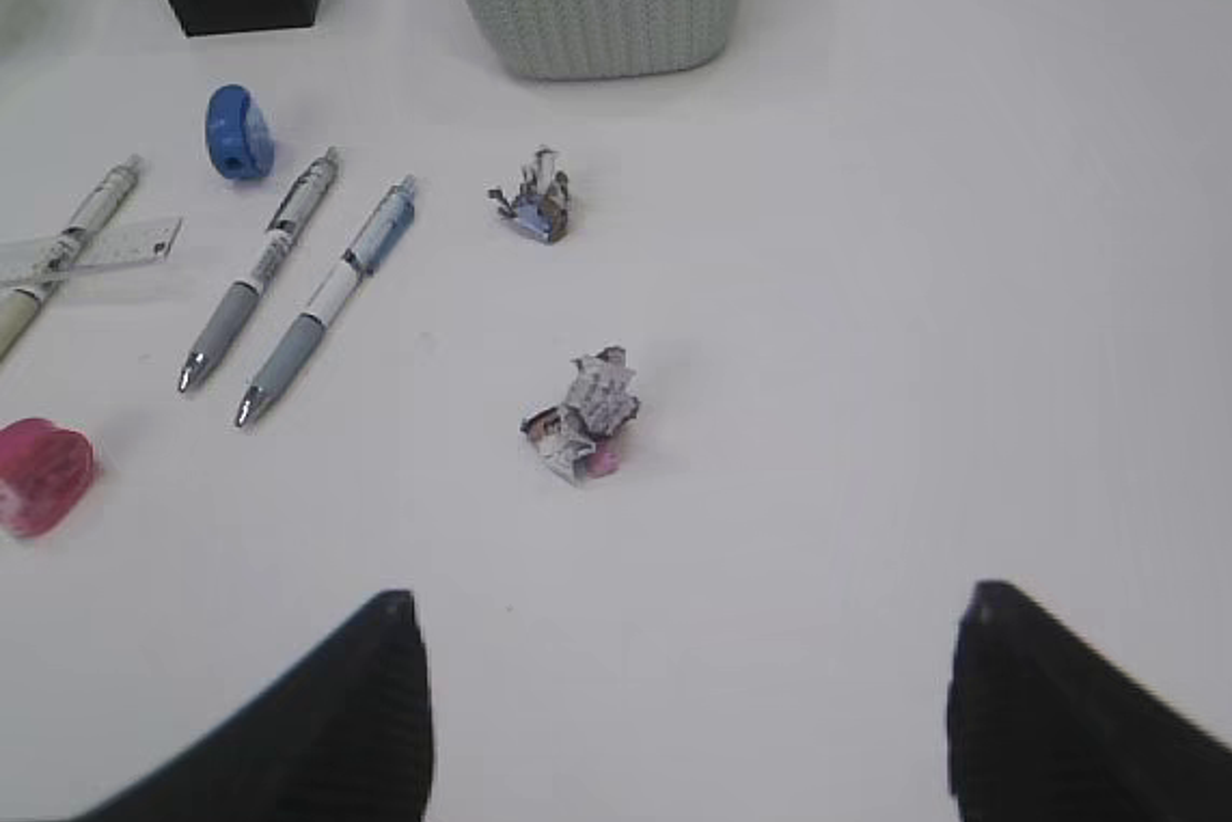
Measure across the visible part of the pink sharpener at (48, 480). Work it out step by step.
Real size ≈ 4.1 cm
Opposite edges: (48, 421), (48, 529)
Size in pixels = 529 - 421 = 108 px
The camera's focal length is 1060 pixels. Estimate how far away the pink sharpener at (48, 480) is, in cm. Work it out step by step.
Distance = focal length × real size / size in pixels = 1060 × 4.1 / 108 = 40.2 cm
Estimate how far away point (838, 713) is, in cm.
34.4
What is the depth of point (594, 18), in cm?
51.3
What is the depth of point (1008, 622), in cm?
10.6
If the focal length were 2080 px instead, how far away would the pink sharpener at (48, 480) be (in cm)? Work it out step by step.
Distance = focal length × real size / size in pixels = 2080 × 4.1 / 108 = 79.0 cm
